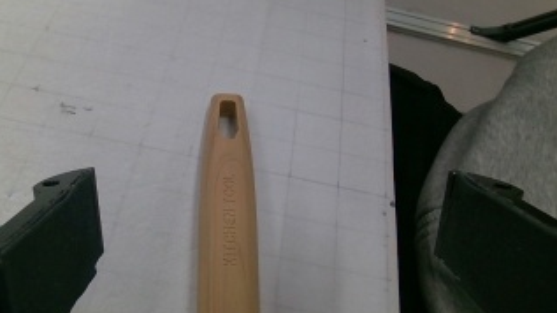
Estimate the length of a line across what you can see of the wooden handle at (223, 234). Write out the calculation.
Real span ≈ 2.2 cm
Opposite edges: (199, 234), (255, 234)
Span in pixels = 255 - 199 = 56 px
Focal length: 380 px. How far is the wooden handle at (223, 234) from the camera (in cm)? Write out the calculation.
Distance = focal length × real span / span in pixels = 380 × 2.2 / 56 = 14.9 cm
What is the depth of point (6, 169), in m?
0.17
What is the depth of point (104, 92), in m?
0.19
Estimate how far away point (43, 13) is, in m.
0.21
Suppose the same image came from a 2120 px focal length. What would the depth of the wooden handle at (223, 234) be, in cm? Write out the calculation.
Distance = focal length × real span / span in pixels = 2120 × 2.2 / 56 = 83.3 cm
